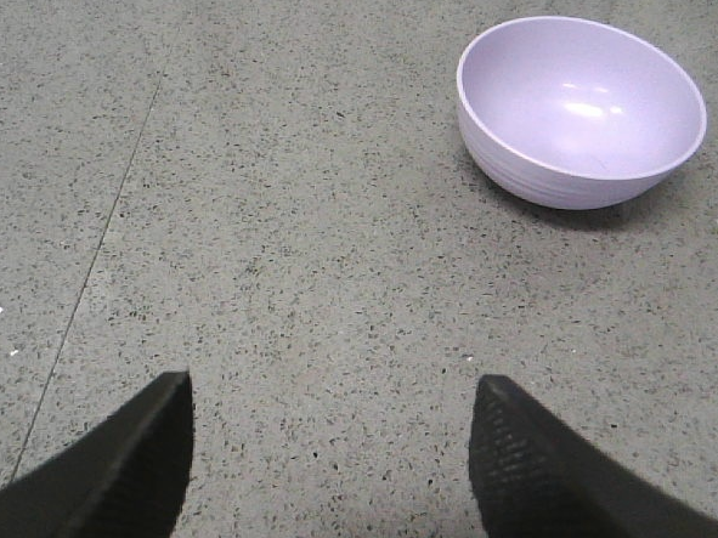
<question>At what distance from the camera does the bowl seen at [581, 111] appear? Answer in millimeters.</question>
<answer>380 millimeters.</answer>
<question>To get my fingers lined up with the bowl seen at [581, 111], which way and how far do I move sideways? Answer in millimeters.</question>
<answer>156 millimeters to the right.</answer>
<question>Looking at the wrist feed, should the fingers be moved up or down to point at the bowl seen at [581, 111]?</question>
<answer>Up.</answer>
